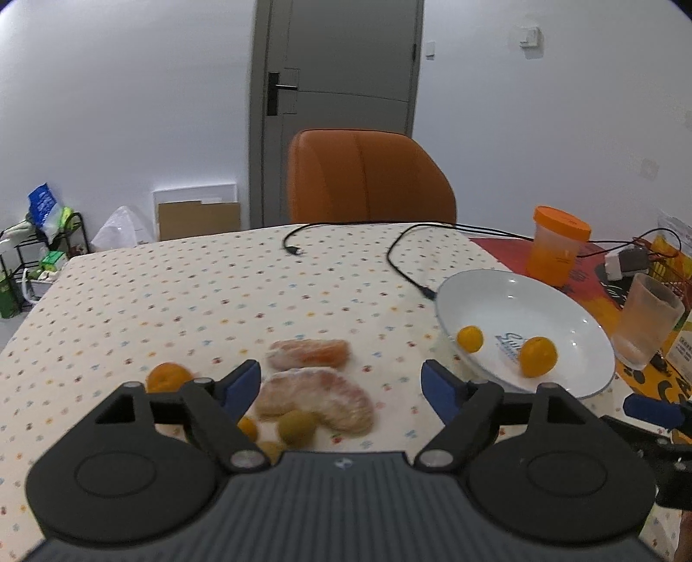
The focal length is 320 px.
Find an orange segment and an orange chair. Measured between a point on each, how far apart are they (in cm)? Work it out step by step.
Orange segment: at (309, 352), depth: about 25.5 cm
Orange chair: at (368, 177), depth: about 72.1 cm
Offset in the image plane: about 32.2 cm
Depth offset = 72.1 - 25.5 = 46.6 cm
Distance = sqrt(offset in the image plane^2 + depth offset^2) = sqrt(32.2^2 + 46.6^2) = 56.6 cm
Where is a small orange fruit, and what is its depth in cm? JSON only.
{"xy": [470, 338], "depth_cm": 26.9}
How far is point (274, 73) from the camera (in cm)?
130.0
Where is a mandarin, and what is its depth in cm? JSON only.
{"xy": [167, 375], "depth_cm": 19.6}
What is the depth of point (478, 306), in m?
0.341
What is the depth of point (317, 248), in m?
0.464
